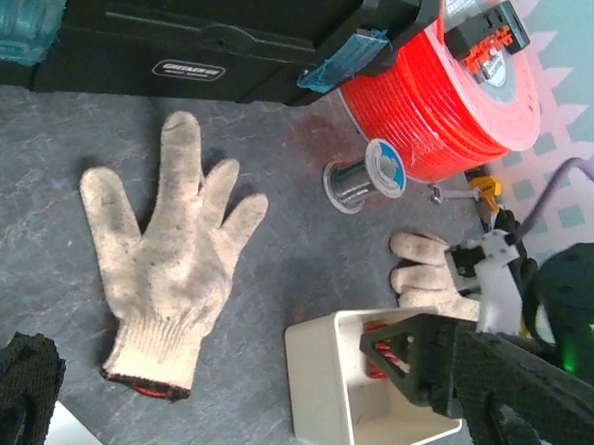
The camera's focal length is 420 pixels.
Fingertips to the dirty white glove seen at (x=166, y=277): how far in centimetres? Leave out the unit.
21.1

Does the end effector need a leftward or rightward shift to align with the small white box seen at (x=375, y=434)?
right

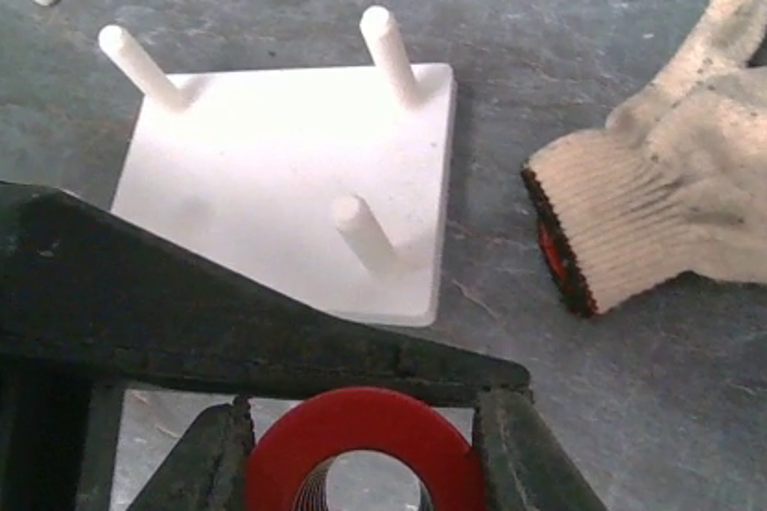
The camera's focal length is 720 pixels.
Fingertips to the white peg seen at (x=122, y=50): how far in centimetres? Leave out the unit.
25.1

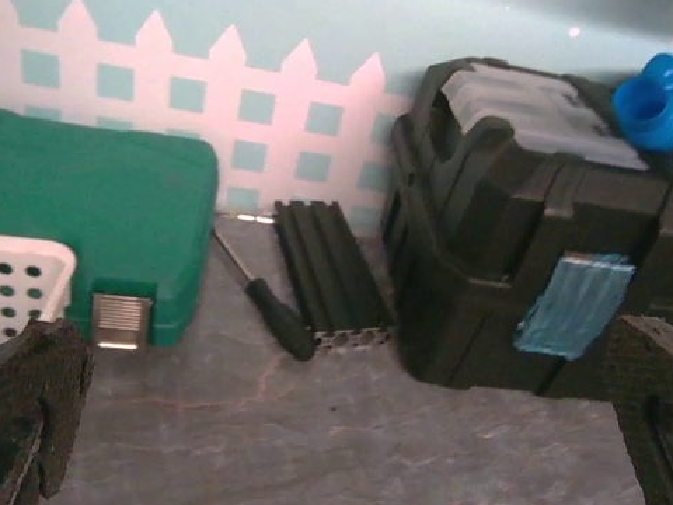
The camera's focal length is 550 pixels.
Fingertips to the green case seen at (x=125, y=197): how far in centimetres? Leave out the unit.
35.8

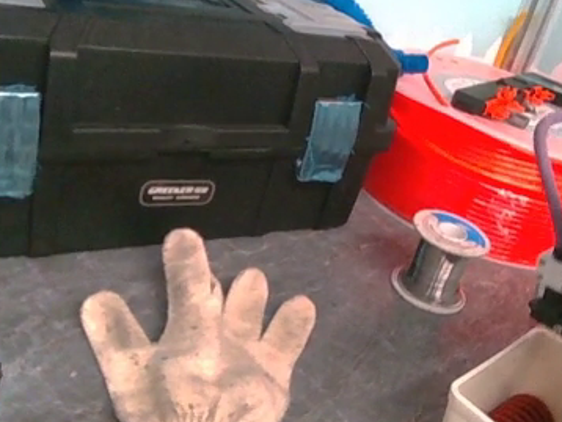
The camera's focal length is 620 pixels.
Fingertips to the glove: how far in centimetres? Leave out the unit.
26.7

